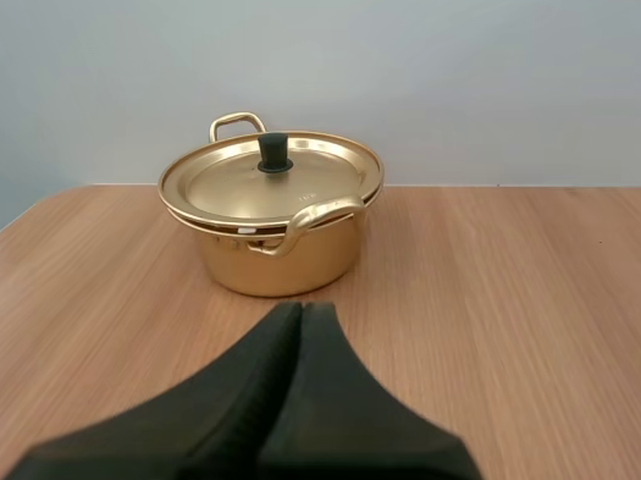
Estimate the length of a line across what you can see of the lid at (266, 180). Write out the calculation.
Real size ≈ 16.6 cm
Edges: (160, 180), (381, 180)
Size in pixels = 381 − 160 = 221 px
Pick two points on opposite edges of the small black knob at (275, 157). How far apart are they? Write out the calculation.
Real size ≈ 3.0 cm
Edges: (275, 133), (275, 172)
Size in pixels = 172 − 133 = 39 px
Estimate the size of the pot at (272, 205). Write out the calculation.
Real size ≈ 15.4 cm
Edges: (160, 180), (361, 233)
Size in pixels = √((361 − 160)² + (233 − 180)²) = 208 px
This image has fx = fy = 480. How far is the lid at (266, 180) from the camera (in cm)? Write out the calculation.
Depth = focal length × real size / size in pixels = 480 × 16.6 / 221 = 36.1 cm
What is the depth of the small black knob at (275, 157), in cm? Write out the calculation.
Depth = focal length × real size / size in pixels = 480 × 3.0 / 39 = 36.9 cm
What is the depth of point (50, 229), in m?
0.45
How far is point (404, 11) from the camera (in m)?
0.42
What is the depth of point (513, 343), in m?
0.30
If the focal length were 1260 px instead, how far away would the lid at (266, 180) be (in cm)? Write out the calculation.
Depth = focal length × real size / size in pixels = 1260 × 16.6 / 221 = 94.6 cm
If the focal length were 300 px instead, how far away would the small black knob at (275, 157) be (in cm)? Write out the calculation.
Depth = focal length × real size / size in pixels = 300 × 3.0 / 39 = 23.1 cm
